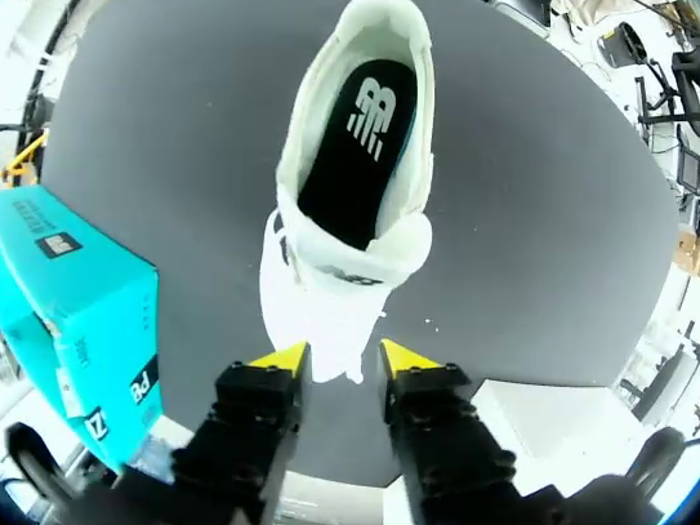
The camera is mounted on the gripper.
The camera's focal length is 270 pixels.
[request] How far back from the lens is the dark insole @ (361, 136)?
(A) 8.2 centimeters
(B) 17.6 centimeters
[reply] B
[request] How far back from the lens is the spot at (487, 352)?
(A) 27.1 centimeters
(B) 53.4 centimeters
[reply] A
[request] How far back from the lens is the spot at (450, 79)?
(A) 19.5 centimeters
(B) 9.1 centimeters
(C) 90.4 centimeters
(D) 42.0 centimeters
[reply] A
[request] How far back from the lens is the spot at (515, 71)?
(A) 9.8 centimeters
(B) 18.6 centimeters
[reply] B
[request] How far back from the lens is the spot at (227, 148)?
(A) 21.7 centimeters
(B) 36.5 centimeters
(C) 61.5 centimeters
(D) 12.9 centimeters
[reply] A
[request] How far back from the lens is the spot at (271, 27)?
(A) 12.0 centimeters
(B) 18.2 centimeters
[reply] B
